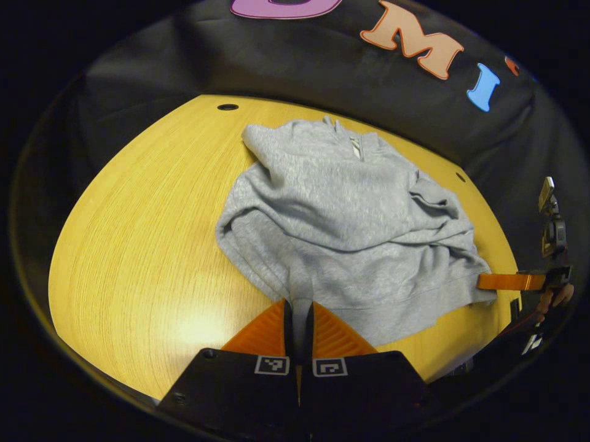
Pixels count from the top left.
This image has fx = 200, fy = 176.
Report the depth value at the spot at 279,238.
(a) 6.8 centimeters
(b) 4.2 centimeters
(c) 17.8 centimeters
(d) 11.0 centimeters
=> c
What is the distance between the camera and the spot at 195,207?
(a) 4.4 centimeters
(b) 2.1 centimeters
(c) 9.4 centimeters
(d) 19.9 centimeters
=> d
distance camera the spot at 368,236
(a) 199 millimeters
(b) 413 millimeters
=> a
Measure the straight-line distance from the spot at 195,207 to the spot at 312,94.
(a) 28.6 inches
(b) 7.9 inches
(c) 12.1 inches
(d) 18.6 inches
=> d
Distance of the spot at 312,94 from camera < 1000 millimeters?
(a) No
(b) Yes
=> b
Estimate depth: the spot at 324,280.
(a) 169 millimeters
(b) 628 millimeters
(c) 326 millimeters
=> a
